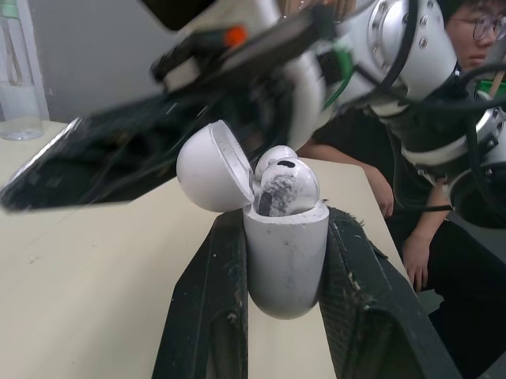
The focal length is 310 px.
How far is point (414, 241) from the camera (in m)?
0.904
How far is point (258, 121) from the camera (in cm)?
12.9
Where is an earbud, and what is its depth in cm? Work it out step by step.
Pixel: (288, 185)
Opposite edges: (260, 187), (319, 187)
Size in the image = 319 - 260 = 59 px
Physical size: about 1.4 cm
Depth = focal length * physical size / size in the image = 310 * 1.4 / 59 = 7.4 cm
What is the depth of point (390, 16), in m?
0.180
